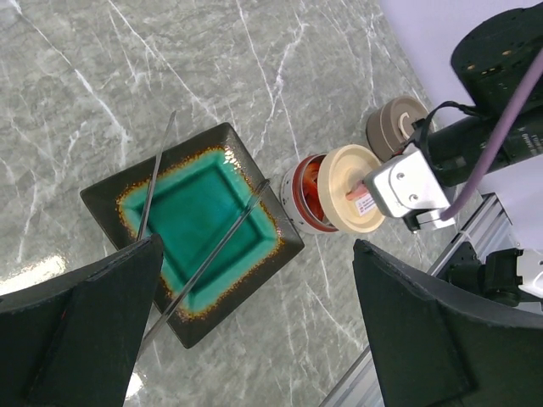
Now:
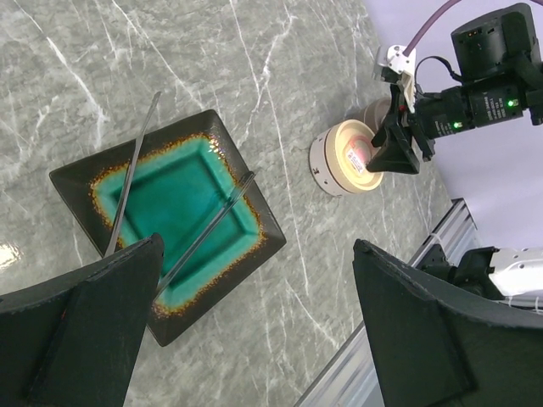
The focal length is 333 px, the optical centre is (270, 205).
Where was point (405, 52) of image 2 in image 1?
moved
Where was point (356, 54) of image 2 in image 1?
[372, 54]
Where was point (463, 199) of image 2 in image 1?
[495, 194]
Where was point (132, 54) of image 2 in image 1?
[151, 77]
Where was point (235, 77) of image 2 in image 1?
[249, 89]
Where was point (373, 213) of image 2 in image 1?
hidden
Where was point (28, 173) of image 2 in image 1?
[62, 193]
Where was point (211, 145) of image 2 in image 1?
[227, 156]
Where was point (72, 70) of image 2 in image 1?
[97, 97]
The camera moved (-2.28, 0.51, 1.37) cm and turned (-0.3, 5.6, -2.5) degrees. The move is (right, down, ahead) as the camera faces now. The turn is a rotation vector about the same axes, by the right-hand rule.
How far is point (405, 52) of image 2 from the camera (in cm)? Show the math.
In image 1: it moved, so can't triangulate
Depth by eye ≈ 39.0 cm
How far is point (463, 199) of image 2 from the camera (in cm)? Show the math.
In image 1: (495, 194)
Lens distortion: small
Corrected for the turn = (495, 194) rotated by (0.3, -5.6, 2.5) degrees = (451, 202)
Disparity in x = 451 - 463 = -12 px
Pixels from centre = 451 - 270 = 181 px
Depth = (focal length · move right - pixels from centre · move ahead) / disparity = (333 · (-2.28) - 181 · 1.37) / (-12) = (-759.24 - 247.97) / (-12) = -1007.21 / (-12) = 83.9 cm
